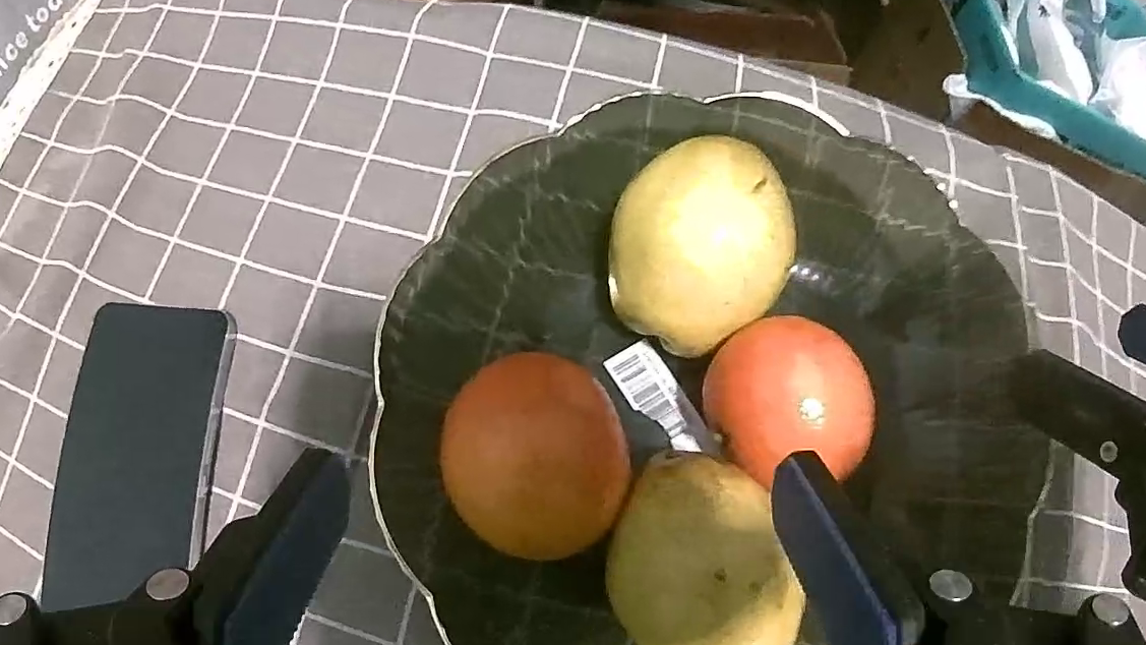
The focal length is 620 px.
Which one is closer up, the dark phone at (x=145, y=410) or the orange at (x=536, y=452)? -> The orange
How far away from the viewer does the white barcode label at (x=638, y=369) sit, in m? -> ~0.238m
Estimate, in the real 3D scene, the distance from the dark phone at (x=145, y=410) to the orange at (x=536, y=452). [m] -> ~0.166m
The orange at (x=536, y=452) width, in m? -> ~0.055m
